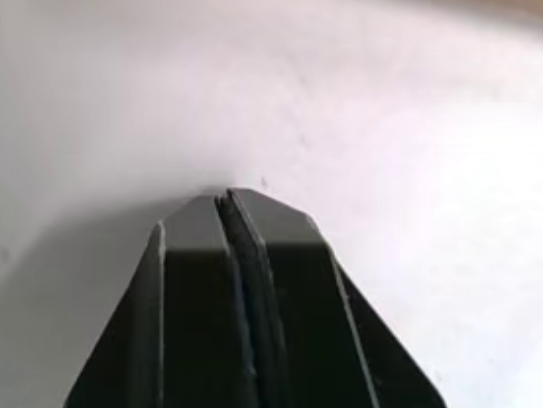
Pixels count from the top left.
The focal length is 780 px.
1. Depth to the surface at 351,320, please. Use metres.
0.072 m.
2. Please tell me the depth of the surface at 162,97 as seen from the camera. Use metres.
0.104 m.
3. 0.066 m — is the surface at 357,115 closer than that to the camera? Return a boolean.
False
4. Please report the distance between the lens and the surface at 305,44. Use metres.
0.110 m.
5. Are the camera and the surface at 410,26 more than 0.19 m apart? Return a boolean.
False
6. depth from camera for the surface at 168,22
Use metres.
0.103 m.
